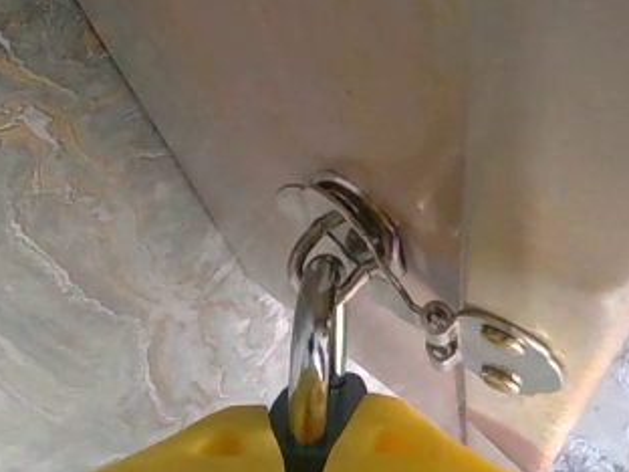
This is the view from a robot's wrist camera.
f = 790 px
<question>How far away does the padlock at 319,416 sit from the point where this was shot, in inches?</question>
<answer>3.4 inches or so.</answer>
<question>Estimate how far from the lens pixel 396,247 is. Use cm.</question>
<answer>Estimated at 10.4 centimetres.</answer>
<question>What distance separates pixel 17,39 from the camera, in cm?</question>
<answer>Roughly 10.8 centimetres.</answer>
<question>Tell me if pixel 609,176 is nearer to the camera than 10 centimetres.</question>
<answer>yes</answer>
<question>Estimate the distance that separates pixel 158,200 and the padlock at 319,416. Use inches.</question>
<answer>3.3 inches or so.</answer>
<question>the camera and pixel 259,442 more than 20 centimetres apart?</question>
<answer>no</answer>
